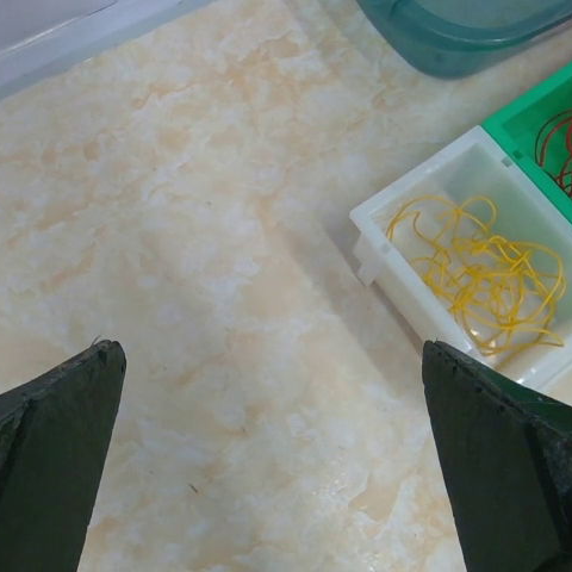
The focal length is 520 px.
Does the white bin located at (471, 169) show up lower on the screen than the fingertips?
no

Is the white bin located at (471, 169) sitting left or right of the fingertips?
right

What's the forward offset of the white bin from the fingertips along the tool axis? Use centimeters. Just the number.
23.5

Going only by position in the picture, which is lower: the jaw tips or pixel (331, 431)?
pixel (331, 431)

